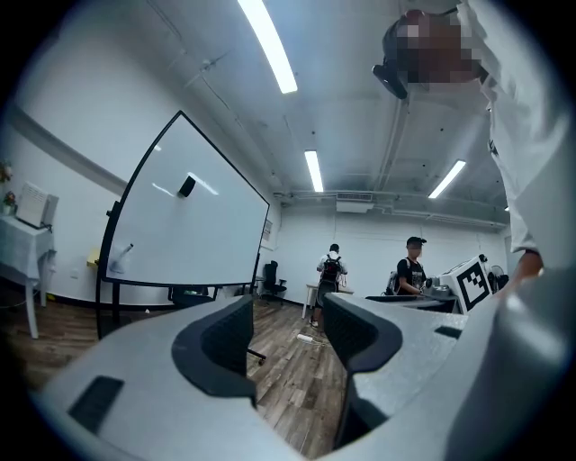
Q: What's the range from the camera to point (x=298, y=203)?
A: About 4.65 meters.
Q: Tell me if point (x=212, y=114) is beyond 0.82 meters from the camera.
A: Yes.
Q: Compare point (x=258, y=111) with point (x=313, y=138): which one is closer to the camera?
A: Point (x=258, y=111).
Q: Please identify which of point (x=244, y=278) and point (x=386, y=171) is nearest the camera.
A: Point (x=244, y=278).
Q: Give me the depth of point (x=249, y=261).
A: About 1.31 meters.
